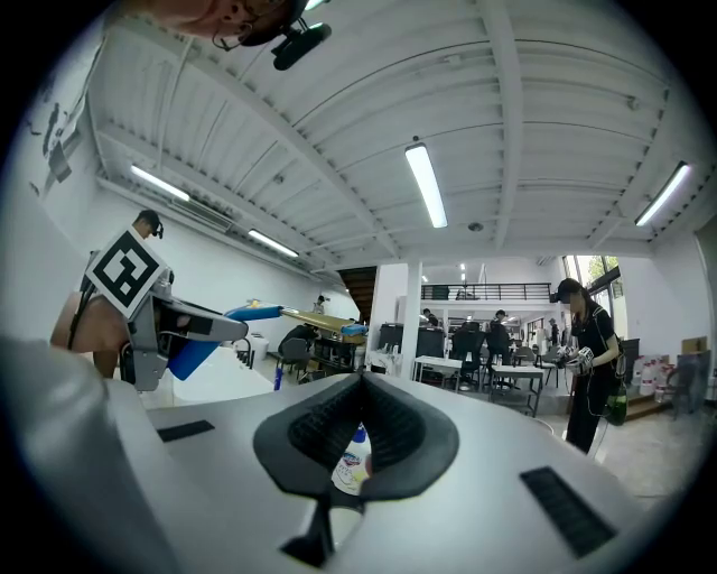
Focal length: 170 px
Along the viewing direction, how far away is the point at <394, 294>?
16.1 feet.
Can you tell me whether the point at <380, 133> or the point at <252, 330> is closer to the camera?
The point at <380, 133>.
Estimate depth: the point at <464, 259>.
10.3 feet.
Give the depth of the point at <450, 242> relative to the camera.
10.6 feet.
If I'm looking through this camera, how far away is the point at <447, 195>?
6.9 feet.
Camera distance of the point at <252, 206>?
9.2 feet.
